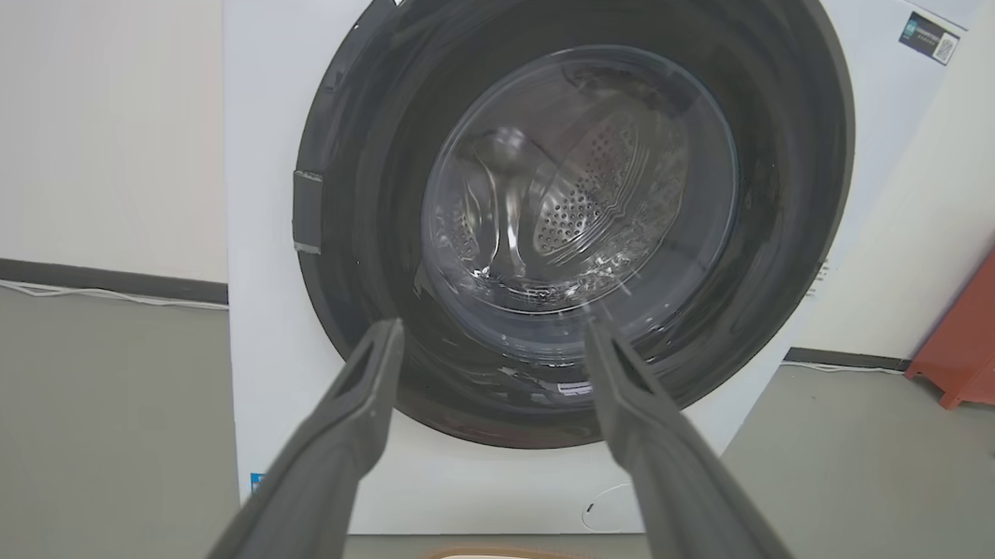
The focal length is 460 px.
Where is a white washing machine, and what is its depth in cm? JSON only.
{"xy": [598, 121], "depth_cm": 41.6}
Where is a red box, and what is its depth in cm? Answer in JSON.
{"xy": [972, 355], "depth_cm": 139.6}
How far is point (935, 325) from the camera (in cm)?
149.6
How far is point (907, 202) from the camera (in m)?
1.215
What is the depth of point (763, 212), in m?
0.453
